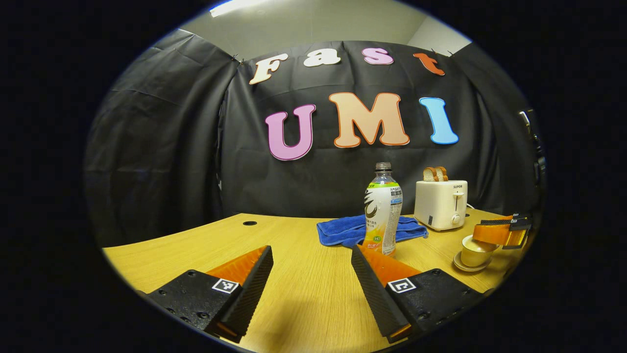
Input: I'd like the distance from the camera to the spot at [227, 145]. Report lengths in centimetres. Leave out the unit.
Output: 72.3
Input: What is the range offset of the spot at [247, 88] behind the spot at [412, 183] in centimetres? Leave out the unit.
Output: 16.3
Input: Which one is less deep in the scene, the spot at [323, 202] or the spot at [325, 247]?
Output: spot at [325, 247]
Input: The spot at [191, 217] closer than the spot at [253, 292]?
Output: nope
